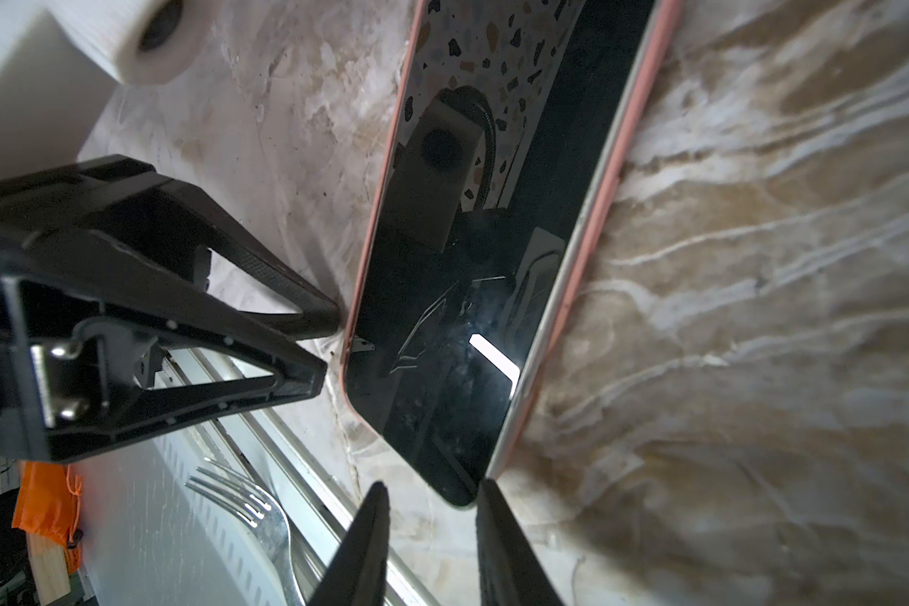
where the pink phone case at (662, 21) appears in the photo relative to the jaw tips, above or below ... Above.
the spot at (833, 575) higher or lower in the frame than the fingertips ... Lower.
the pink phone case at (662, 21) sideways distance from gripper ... Right: 53 mm.
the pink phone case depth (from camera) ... 80 mm.
